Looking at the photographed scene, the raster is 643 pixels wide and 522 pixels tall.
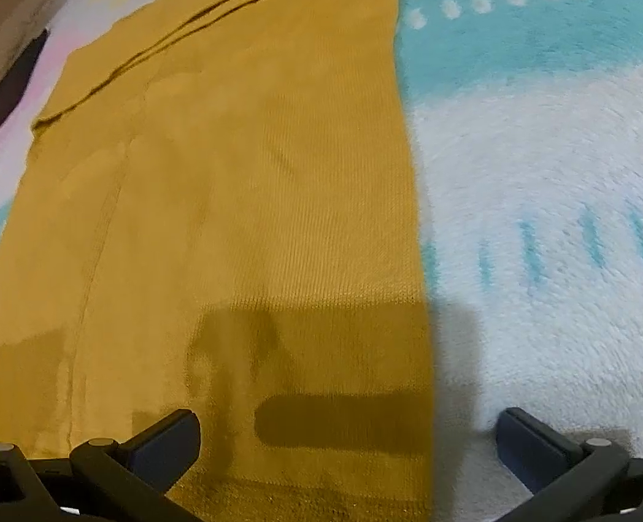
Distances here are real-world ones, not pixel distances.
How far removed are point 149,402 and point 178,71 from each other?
0.797ft

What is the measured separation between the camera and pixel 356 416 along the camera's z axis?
0.501 ft

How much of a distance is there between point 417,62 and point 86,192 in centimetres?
24.7

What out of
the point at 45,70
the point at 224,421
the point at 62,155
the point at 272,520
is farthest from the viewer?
the point at 45,70

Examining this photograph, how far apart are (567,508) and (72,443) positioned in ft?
0.817

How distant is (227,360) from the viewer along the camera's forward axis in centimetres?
18.6

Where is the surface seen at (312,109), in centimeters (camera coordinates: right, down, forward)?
(-0.5, -7.7, 22.5)

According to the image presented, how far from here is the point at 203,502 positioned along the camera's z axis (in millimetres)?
165

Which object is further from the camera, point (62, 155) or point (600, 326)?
point (62, 155)

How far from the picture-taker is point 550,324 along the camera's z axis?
136 mm

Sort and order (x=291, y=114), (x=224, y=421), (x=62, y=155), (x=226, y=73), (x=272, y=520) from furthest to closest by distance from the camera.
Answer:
(x=62, y=155), (x=226, y=73), (x=291, y=114), (x=224, y=421), (x=272, y=520)

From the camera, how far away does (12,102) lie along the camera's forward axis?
590mm

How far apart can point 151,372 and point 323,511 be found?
0.108m

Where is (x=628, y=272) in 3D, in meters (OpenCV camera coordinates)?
(0.102, 0.001, 0.129)

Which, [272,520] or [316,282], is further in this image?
[316,282]

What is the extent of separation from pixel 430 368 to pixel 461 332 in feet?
0.053

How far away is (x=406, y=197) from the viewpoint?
0.590 feet

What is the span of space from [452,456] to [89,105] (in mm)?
428

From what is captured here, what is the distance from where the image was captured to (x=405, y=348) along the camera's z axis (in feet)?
0.509

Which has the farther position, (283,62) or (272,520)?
(283,62)

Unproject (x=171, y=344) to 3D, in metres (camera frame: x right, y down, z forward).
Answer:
(-0.071, 0.038, 0.206)

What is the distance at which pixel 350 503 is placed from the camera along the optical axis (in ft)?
0.465

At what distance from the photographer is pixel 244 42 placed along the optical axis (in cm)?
28.9
